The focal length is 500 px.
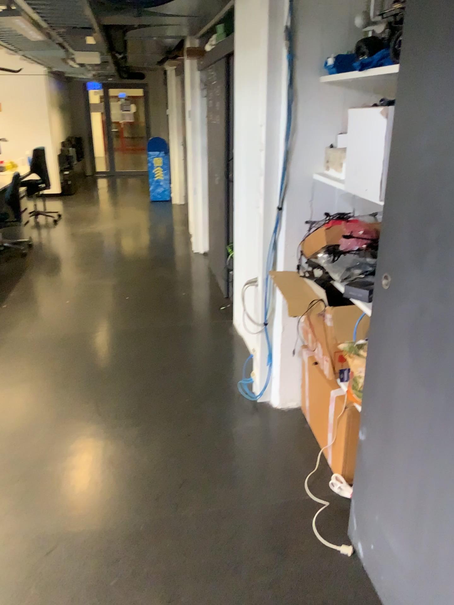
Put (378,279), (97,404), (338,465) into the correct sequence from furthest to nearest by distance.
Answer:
(97,404)
(338,465)
(378,279)

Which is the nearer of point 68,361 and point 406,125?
point 406,125

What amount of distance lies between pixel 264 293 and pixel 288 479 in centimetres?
91

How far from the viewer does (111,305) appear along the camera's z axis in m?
4.22

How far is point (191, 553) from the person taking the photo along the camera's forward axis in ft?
6.08

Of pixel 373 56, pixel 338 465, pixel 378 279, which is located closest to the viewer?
pixel 378 279

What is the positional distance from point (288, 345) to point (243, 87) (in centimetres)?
128

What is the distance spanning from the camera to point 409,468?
1.41m

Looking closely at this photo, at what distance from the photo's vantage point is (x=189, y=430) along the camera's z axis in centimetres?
257

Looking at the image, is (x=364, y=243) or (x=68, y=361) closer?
(x=364, y=243)

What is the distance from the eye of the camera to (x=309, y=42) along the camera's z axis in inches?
85.0

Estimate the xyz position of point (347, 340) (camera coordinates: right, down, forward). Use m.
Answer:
(0.47, 0.17, 1.94)

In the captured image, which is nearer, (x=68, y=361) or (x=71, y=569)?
(x=71, y=569)

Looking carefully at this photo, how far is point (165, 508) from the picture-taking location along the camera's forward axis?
81.1 inches

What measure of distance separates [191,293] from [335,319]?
2.60 m

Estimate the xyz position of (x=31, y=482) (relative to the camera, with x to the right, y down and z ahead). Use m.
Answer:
(-0.85, 0.82, 2.20)

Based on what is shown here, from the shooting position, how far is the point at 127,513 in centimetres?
204

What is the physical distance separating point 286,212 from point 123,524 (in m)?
1.53

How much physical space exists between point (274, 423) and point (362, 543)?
939 mm

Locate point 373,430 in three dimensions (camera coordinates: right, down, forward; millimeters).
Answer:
(482, 439, 1645)

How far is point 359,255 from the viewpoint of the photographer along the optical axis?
2.08 m

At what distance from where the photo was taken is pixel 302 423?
264cm

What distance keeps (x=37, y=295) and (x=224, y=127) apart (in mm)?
2143
